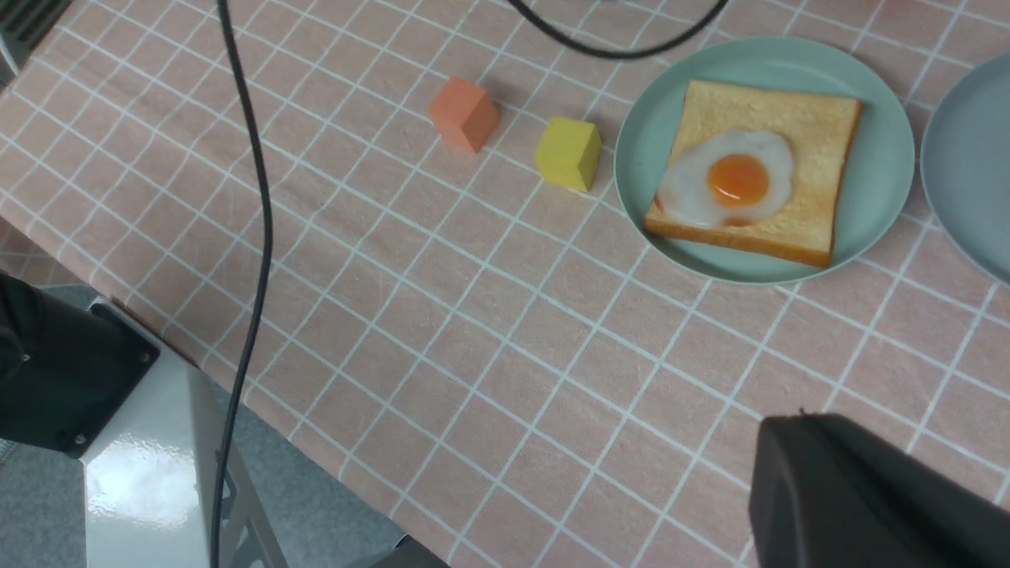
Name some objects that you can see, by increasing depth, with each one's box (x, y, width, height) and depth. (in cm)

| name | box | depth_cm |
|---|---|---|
| gray plate | [920, 53, 90, 230] | 45.4 |
| fried egg | [656, 129, 138, 99] | 45.7 |
| green plate | [614, 36, 301, 249] | 46.1 |
| bread slice | [645, 80, 218, 187] | 46.1 |
| yellow block | [535, 117, 66, 75] | 49.0 |
| orange block | [428, 76, 72, 77] | 52.0 |

